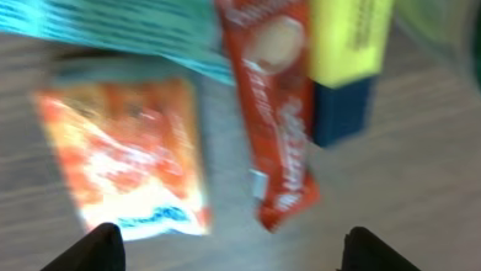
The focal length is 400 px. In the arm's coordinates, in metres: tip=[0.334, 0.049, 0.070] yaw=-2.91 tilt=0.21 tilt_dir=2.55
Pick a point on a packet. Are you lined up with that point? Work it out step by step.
Packet: pixel (116, 105)
Where the gripper would land: (210, 82)
Offset right in the image ≈ -0.032 m
Offset up in the image ≈ 0.008 m (measured in the arm's xy plane; from this camera angle, the point appears below the landing spot)
Image right, in the arm's axes = (cos(yaw), sin(yaw)) = (cos(-2.91), sin(-2.91)) = (-0.973, -0.230)
Image up, in the arm's axes = (-sin(yaw), cos(yaw)) = (0.230, -0.973)
Move = offset right × image right + offset up × image up = -0.032 × (-0.973, -0.230) + 0.008 × (0.230, -0.973) = (0.033, 0.000) m
Goal = tip + move = (0.334, 0.049) + (0.033, 0.000) = (0.367, 0.049) m
Length of the move = √(0.033² + 0.000²) = 0.033 m
Lined up (within 0.02 m)? 0.033 ≥ 0.02, so no
